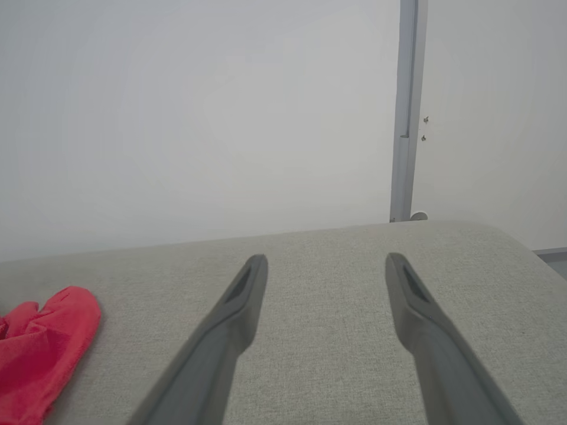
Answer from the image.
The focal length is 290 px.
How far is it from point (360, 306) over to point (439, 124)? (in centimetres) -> I'd say 47.2 centimetres.
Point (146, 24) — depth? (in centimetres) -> It's 47.8 centimetres away.
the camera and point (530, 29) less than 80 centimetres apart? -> Yes
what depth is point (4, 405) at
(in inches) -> That's 9.2 inches.
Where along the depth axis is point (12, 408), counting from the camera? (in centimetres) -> It's 23.3 centimetres away.
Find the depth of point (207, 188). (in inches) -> 24.5 inches.
